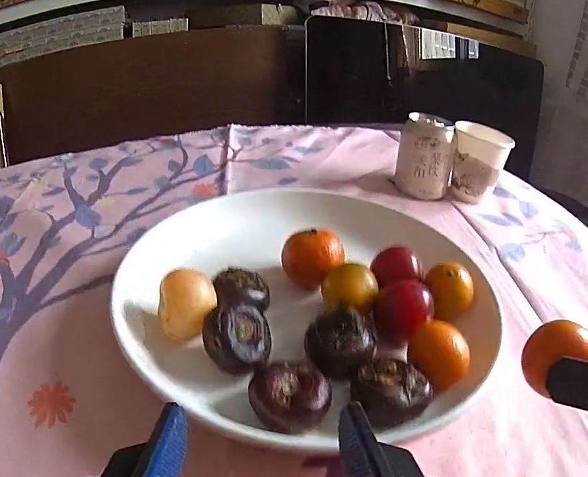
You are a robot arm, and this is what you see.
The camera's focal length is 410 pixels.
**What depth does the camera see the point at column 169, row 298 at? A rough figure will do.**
About 22 cm

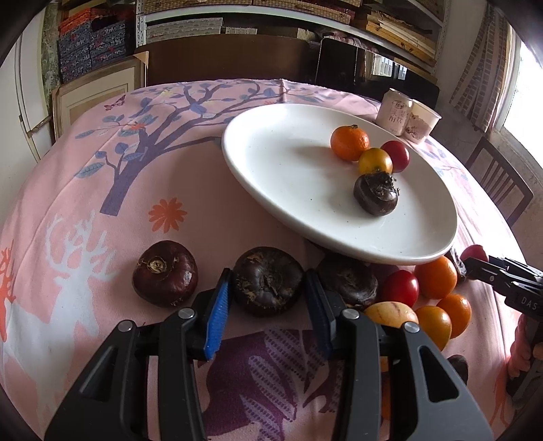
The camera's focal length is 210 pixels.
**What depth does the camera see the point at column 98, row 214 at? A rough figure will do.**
About 14 cm

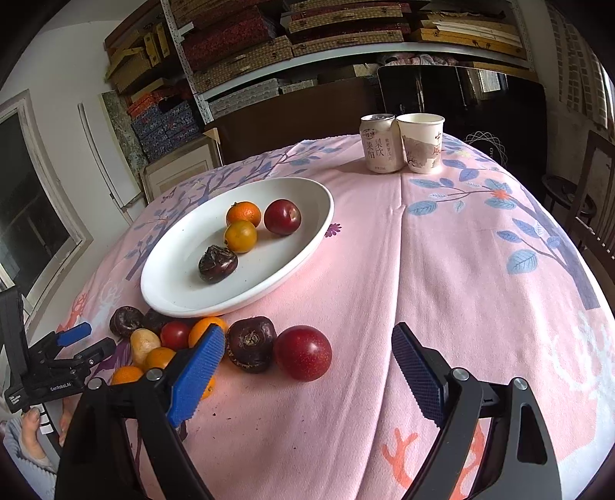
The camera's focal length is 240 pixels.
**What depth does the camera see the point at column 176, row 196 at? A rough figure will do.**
About 56 cm

